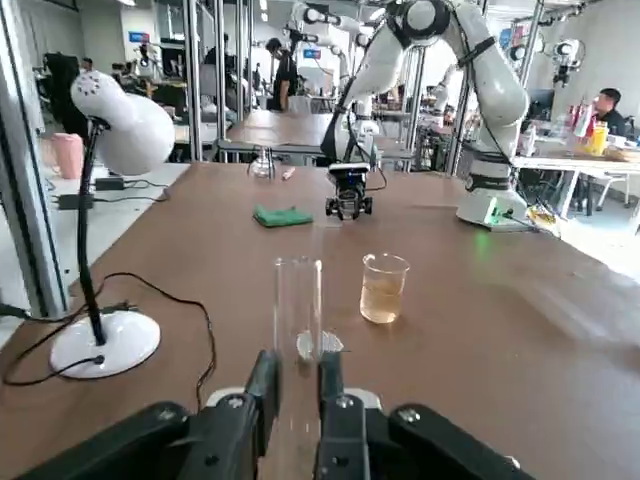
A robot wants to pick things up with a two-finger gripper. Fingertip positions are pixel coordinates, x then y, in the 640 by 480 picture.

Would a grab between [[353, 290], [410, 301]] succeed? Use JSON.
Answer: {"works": false, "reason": "misses"}

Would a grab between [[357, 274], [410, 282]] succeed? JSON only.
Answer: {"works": true}

